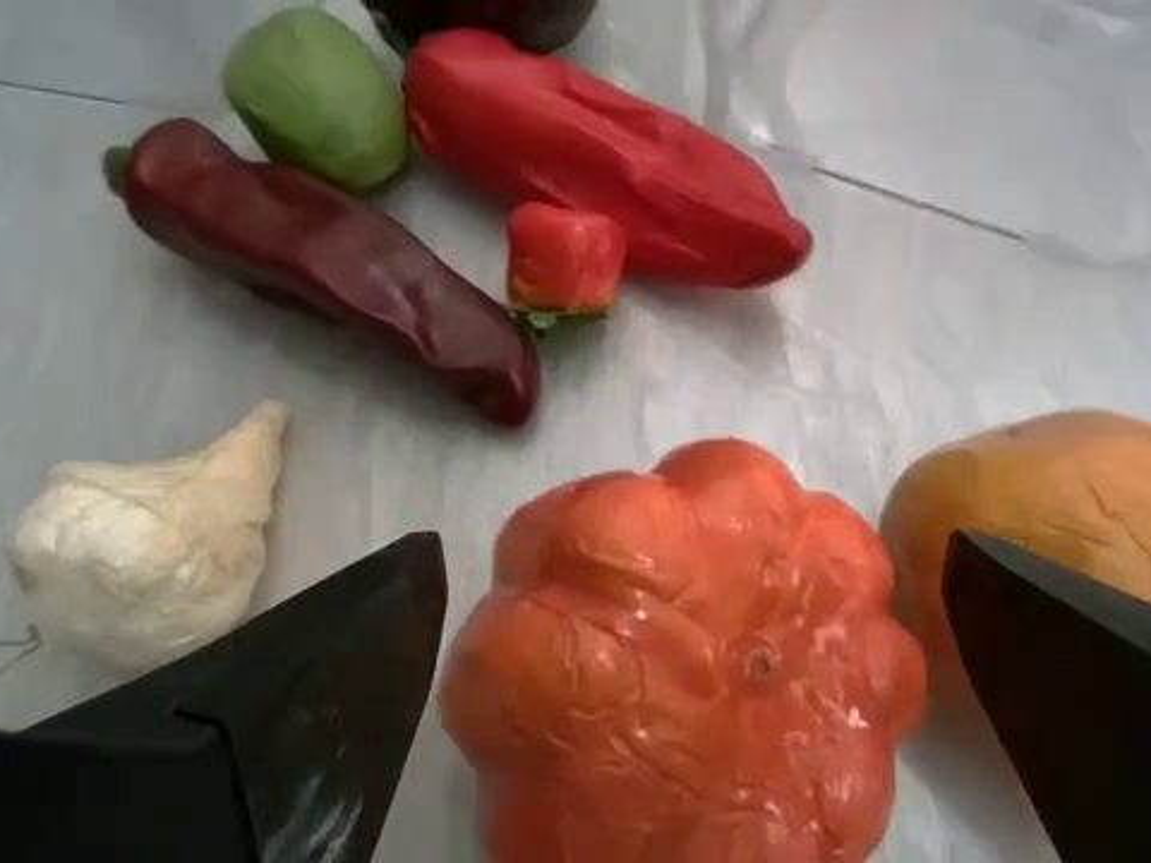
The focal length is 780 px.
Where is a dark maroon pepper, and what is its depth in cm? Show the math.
Position in the image: (248, 216)
Opposite edges: (122, 149), (537, 369)
Span in pixels = √((537 − 122)² + (369 − 149)²) = 470 px
Real span ≈ 12.2 cm
Distance = focal length × real span / span in pixels = 780 × 12.2 / 470 = 20.2 cm
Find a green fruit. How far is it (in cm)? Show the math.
Position in the image: (312, 94)
Opposite edges: (263, 145), (377, 62)
Span in pixels = √((377 − 263)² + (145 − 62)²) = 141 px
Real span ≈ 3.8 cm
Distance = focal length × real span / span in pixels = 780 × 3.8 / 141 = 21.0 cm
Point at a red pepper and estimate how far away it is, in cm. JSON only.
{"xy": [531, 128], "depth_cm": 20.5}
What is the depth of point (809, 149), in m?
0.237
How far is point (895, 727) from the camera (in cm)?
12.0
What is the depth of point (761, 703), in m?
0.110
